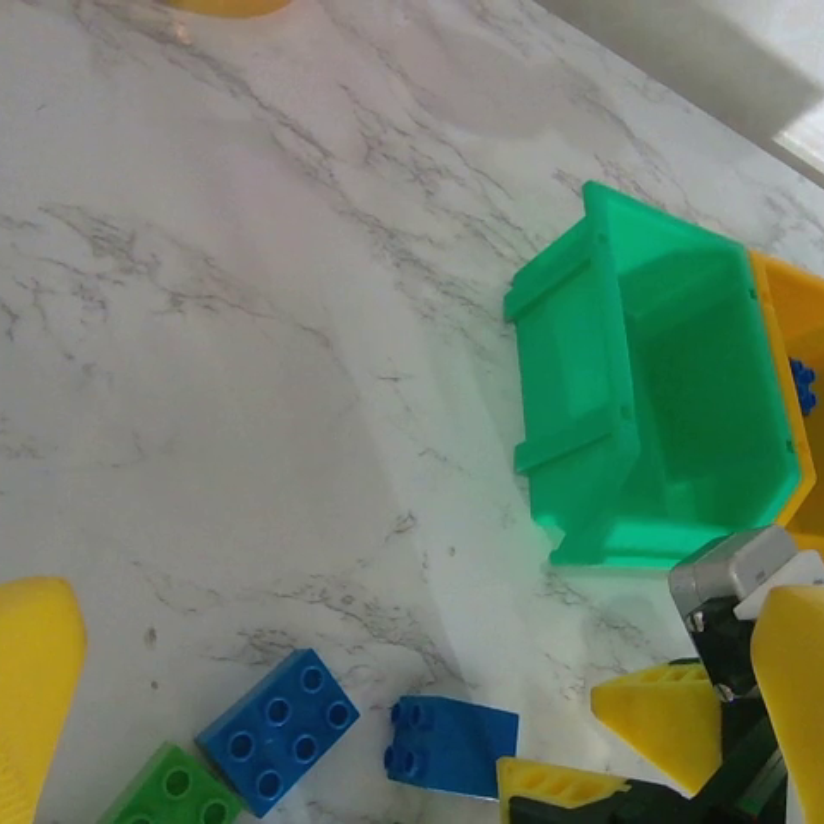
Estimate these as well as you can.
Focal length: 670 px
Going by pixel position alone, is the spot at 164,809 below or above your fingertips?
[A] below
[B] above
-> [A] below
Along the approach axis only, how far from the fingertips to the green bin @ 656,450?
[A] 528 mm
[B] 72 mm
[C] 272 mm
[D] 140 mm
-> [C] 272 mm
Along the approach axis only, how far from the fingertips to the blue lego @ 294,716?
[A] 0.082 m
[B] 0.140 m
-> [A] 0.082 m
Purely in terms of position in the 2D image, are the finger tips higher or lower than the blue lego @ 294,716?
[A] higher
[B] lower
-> [A] higher
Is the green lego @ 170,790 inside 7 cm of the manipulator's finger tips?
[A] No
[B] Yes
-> [A] No
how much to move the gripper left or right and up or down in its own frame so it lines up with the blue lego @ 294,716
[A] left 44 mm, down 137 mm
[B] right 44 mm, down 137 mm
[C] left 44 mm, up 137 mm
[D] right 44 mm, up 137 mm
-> [A] left 44 mm, down 137 mm
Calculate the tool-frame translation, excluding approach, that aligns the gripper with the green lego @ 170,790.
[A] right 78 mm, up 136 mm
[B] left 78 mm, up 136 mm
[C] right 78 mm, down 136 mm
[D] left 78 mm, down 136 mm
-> [D] left 78 mm, down 136 mm
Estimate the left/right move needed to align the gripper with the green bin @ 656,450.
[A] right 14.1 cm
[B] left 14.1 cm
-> [A] right 14.1 cm
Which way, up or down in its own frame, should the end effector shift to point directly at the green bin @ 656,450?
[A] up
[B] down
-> [B] down
